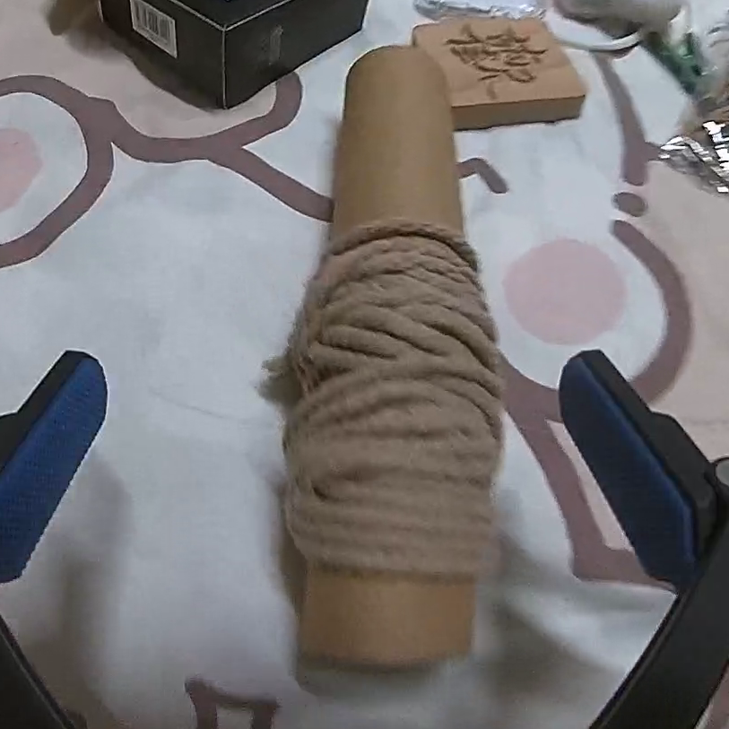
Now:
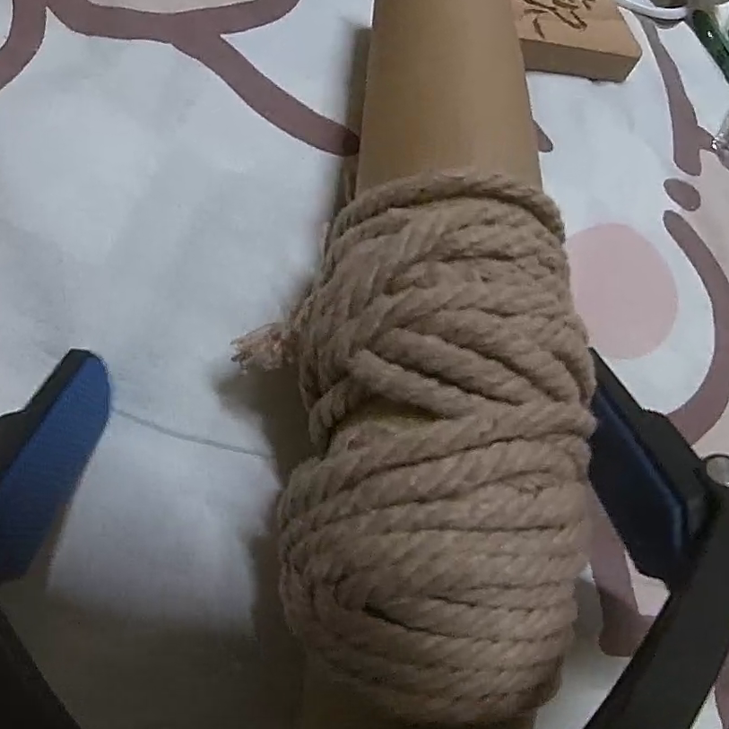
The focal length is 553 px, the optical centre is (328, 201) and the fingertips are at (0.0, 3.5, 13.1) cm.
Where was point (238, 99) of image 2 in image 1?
[260, 190]
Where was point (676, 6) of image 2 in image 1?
[629, 34]
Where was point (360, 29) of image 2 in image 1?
[338, 125]
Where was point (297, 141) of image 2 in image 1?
[302, 215]
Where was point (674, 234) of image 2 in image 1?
[622, 238]
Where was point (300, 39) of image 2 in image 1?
[300, 139]
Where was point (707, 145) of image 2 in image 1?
[655, 156]
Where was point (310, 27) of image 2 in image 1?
[307, 128]
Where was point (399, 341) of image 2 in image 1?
[329, 332]
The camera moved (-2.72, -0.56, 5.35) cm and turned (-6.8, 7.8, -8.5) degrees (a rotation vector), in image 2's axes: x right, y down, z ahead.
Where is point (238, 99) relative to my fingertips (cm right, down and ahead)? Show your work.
Match in image 1: (260, 190)
Lens distortion: small
With the camera's turn undone = (260, 190) rotated by (6.8, -7.8, 8.5) degrees = (188, 107)
Parallax in x = 188 − 238 = -50 px
Pixels from centre = 188 − 328 = -140 px
Depth = (focal length × move right − pixels from centre × move ahead) / parallax = (553 × (-2.72) − (-140) × 5.35) / (-50) = (-1504.16 − (-749)) / (-50) = -755.16 / (-50) = 15.1 cm
Right of the camera = (x − centre x) × depth / focal length = (238 − 328) × 15.1 / 553 = -2.5 cm
Down from the camera = (y − centre y) × depth / focal length = (99 − 201) × 15.1 / 553 = -2.8 cm
From the fingertips = (right, down, depth) − fingertips = (-2.5, -2.8, 15.1) − (0.0, 3.5, 13.1) = (-2.5, -6.3, 2.0) cm
Would closing now pinch that exact spot? no
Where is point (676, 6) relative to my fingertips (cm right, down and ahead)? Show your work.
Match in image 1: (629, 34)
Lens distortion: too large to triangulate
Estimated depth ≈ 22.5 cm
Right of the camera ≈ 17.5 cm
Down from the camera ≈ -9.8 cm
From the fingertips = (right, down, depth) − fingertips = (17.5, -9.8, 22.5) − (0.0, 3.5, 13.1) = (17.5, -13.3, 9.4) cm
Would closing now pinch that exact spot? no
